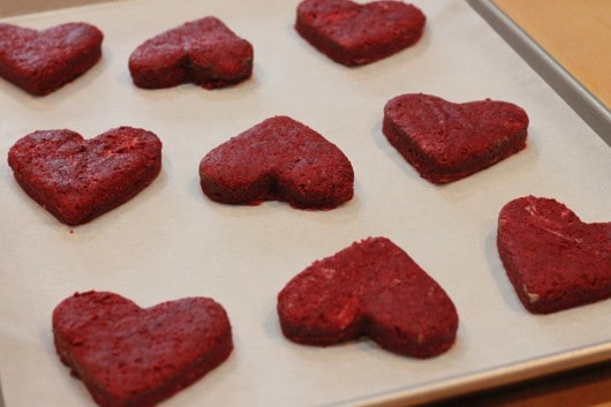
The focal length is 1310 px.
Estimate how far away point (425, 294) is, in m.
0.55
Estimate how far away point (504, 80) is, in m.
0.71
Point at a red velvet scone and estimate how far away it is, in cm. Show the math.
Location: (368, 302)
Edge pixels: (280, 293), (455, 311)
Apparent size = √((455 − 280)² + (311 − 293)²) = 176 px
True size ≈ 7.3 cm
Depth = focal length × true size ÷ apparent size = 1310 × 7.3 ÷ 176 = 54.3 cm
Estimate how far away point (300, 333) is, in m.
0.54
